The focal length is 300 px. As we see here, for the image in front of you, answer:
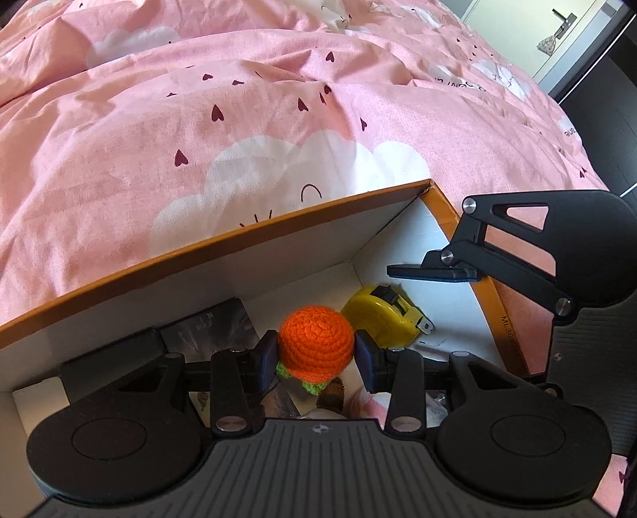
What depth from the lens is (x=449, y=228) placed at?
0.148m

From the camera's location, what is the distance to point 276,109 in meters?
0.222

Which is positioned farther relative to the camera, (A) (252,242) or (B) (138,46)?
(B) (138,46)

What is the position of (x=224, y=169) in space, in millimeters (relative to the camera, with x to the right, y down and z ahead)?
(-68, -70, 198)

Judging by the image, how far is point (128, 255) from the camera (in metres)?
0.165

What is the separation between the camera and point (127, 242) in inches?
6.51

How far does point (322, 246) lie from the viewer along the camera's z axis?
0.171 meters

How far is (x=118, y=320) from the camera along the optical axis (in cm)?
11.6

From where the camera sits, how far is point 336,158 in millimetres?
259

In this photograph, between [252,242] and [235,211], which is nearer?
[252,242]

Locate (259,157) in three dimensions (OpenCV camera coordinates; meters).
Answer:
(-0.045, -0.082, 0.212)

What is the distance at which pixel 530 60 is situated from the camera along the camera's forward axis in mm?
1245

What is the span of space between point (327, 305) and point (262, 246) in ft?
0.362

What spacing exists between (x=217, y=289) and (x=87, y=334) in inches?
2.91

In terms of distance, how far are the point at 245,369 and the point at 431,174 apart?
0.646 feet

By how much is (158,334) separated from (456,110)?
0.979ft

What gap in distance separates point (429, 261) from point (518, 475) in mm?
124

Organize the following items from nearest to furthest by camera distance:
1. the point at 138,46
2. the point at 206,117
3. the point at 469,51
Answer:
1. the point at 206,117
2. the point at 138,46
3. the point at 469,51

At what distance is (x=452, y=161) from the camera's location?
0.212 metres

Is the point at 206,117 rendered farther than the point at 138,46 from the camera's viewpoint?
No

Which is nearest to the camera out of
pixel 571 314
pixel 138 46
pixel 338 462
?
pixel 338 462

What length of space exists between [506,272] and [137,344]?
0.627 feet

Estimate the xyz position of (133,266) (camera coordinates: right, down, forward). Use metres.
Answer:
(-0.061, 0.000, 0.084)
